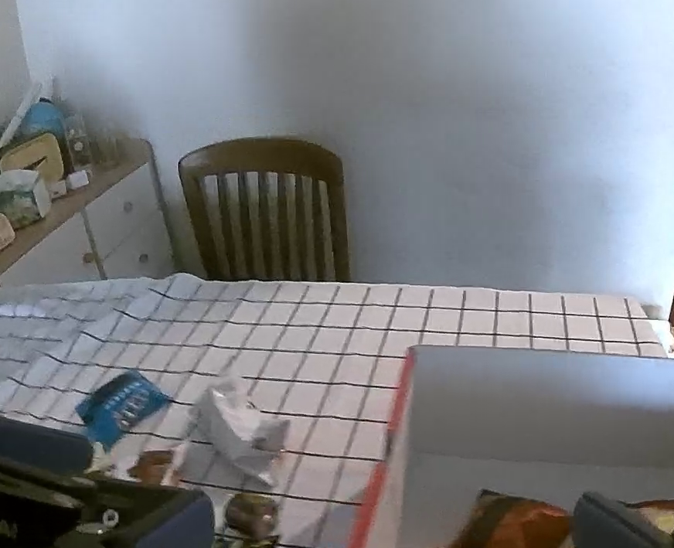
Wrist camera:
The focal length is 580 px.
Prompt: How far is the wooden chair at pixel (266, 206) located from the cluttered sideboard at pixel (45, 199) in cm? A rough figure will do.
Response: Roughly 53 cm in a straight line.

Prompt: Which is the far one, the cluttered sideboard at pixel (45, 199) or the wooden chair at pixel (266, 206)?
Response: I'd go with the wooden chair.

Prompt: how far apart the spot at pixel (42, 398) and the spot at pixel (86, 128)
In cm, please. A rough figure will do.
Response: It comes to 101 cm.

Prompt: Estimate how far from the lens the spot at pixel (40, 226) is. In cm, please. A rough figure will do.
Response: Somewhere near 108 cm.

